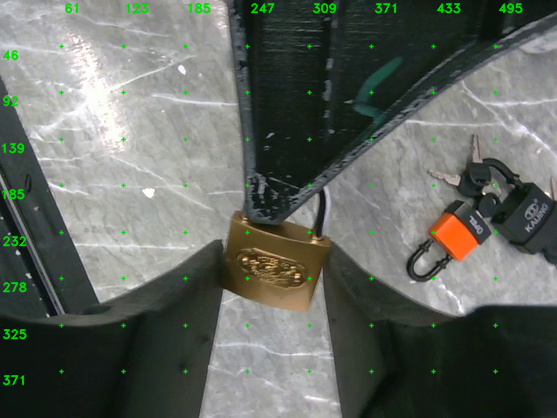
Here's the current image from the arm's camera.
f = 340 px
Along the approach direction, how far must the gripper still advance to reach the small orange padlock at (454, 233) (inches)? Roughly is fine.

4 inches

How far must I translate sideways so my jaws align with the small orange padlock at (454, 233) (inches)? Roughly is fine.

right 6 inches

